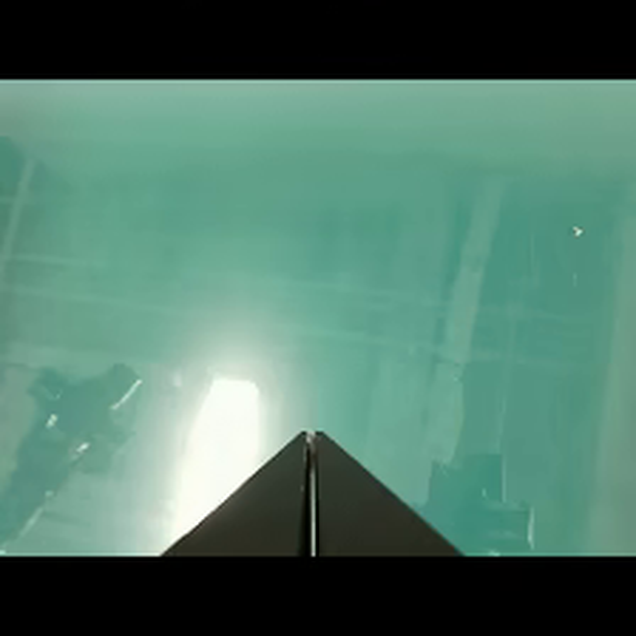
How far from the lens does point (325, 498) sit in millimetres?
127

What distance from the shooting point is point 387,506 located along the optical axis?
0.124m

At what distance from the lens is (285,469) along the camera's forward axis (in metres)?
0.141

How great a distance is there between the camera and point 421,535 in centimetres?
11.3

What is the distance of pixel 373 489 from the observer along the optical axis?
0.432 feet

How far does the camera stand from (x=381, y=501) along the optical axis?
126 mm

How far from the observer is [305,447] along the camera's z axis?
0.156 m
